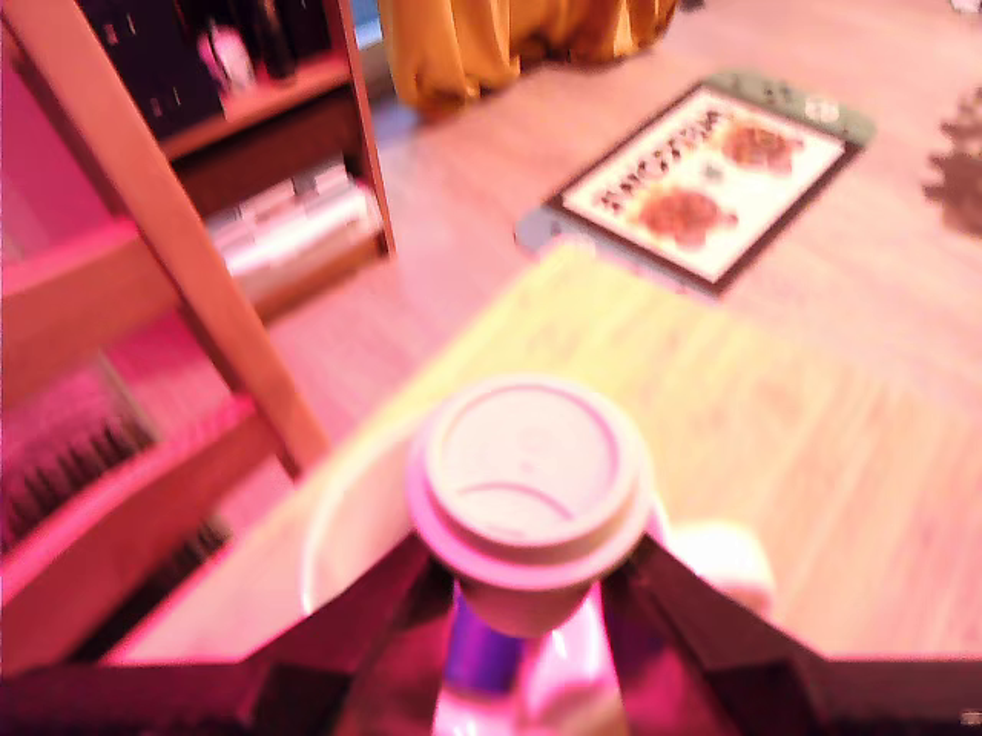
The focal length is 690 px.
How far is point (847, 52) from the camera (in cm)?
183.2
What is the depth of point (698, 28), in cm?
193.5
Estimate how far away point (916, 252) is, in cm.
135.2
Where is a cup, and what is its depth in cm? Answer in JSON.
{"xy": [530, 483], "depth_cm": 9.6}
